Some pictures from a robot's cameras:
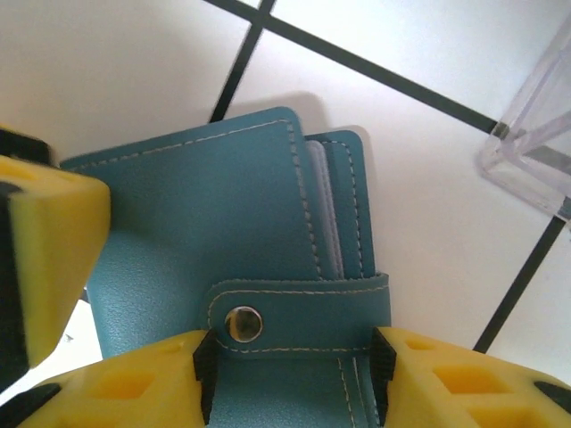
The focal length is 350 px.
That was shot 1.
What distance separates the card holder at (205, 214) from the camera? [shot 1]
9.3 cm
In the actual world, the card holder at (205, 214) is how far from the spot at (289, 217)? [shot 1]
2.2 cm
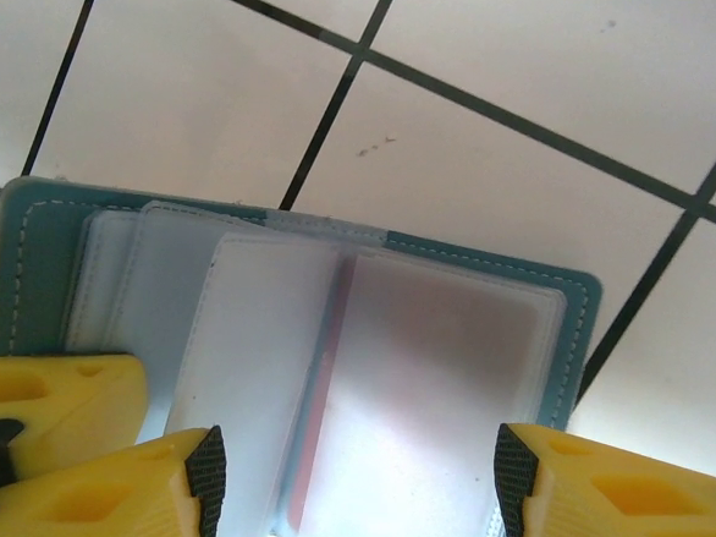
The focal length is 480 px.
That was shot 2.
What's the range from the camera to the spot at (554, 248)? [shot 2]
13.2 cm
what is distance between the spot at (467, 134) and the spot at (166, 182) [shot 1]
8.3 cm
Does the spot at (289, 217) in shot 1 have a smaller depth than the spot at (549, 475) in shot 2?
No
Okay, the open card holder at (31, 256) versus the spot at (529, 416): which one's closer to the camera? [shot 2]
The open card holder at (31, 256)
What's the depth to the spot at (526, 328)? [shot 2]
12.8 cm
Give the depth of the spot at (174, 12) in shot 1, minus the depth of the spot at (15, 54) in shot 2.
-7.5 cm
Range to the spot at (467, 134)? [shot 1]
9.7 cm
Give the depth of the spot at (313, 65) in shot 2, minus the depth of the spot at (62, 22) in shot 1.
4.3 cm
